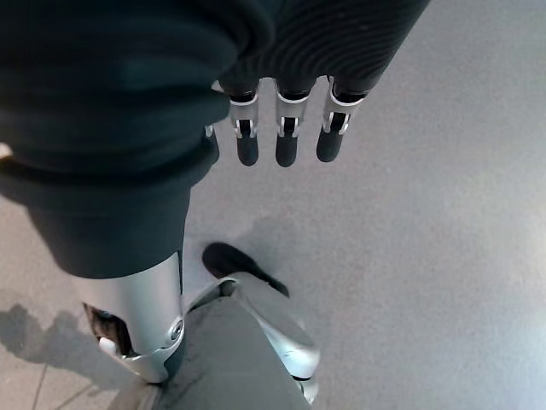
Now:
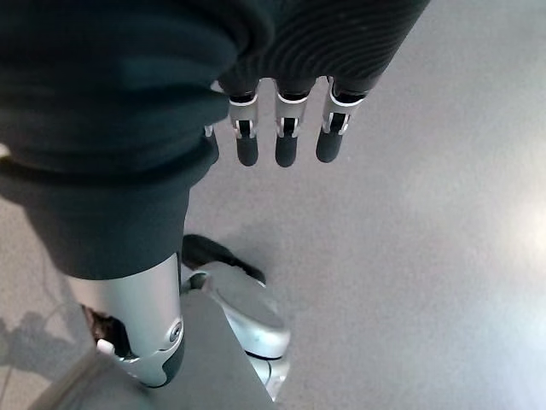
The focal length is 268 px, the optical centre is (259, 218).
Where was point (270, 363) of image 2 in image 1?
[301, 383]
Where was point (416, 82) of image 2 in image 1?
[468, 93]
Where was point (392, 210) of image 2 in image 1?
[432, 228]
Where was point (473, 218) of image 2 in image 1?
[521, 242]
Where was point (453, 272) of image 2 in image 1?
[495, 300]
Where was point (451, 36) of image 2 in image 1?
[508, 45]
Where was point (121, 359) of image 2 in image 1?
on the gripper
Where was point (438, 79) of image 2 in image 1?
[492, 90]
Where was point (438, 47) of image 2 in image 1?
[493, 56]
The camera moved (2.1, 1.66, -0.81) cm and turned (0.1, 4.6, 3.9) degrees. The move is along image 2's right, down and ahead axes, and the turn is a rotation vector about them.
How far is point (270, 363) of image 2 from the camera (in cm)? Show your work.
Same point in image 1: (301, 383)
Lens distortion: small
With the camera's turn undone = (301, 383) rotated by (-0.1, -4.6, -3.9) degrees = (290, 379)
Parallax in x = 290 - 270 = 20 px
Pixels from centre = 290 - 259 = 31 px
Depth = (focal length * move right - pixels from centre * move ahead) / parallax = (268 * 2.1 - 31 * (-0.81)) / 20 = (562.8 - (-25.11)) / 20 = 587.91 / 20 = 29.4 cm
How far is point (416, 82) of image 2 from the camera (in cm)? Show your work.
Same point in image 1: (468, 93)
Lens distortion: small
With the camera's turn undone = (468, 93) rotated by (-0.1, -4.6, -3.9) degrees = (427, 88)
Parallax in x = 427 - 416 = 11 px
Pixels from centre = 427 - 259 = 168 px
Depth = (focal length * move right - pixels from centre * move ahead) / parallax = (268 * 2.1 - 168 * (-0.81)) / 11 = (562.8 - (-136.08)) / 11 = 698.88 / 11 = 63.5 cm
